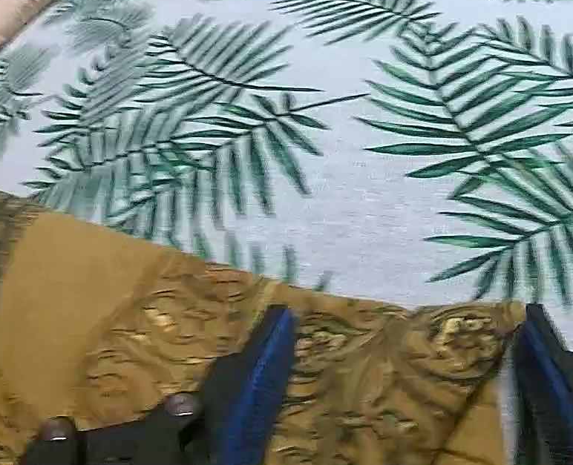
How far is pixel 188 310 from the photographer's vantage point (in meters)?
0.121

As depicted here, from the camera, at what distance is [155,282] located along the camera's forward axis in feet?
0.430

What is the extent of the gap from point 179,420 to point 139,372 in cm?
3.9

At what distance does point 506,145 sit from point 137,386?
13.1 cm

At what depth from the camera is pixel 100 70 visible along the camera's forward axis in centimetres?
27.4

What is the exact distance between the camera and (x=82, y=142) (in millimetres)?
223

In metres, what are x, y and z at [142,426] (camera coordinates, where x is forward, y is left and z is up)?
(0.077, 0.028, -0.035)

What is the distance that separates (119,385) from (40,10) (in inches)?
18.61

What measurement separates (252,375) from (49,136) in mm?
220

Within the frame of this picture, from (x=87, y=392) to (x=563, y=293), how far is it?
0.127m

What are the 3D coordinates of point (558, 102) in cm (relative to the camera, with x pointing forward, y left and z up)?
(14.2, -9.7, 4.7)

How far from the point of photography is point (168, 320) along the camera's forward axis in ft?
0.394

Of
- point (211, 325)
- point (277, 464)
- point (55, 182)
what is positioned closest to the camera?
point (277, 464)

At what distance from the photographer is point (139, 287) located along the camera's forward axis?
132 millimetres

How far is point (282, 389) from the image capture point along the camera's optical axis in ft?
0.316

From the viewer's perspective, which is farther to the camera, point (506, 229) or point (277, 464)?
point (506, 229)

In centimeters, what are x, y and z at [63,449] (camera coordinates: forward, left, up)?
(6.8, 4.1, -3.7)

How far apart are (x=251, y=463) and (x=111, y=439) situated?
0.026 metres

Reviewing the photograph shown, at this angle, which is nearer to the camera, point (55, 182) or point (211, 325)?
point (211, 325)

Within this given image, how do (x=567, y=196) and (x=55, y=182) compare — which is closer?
(x=567, y=196)

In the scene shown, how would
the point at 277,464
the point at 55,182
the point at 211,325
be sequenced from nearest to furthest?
1. the point at 277,464
2. the point at 211,325
3. the point at 55,182

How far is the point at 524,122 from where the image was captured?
0.140 m

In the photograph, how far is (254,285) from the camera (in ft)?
0.402
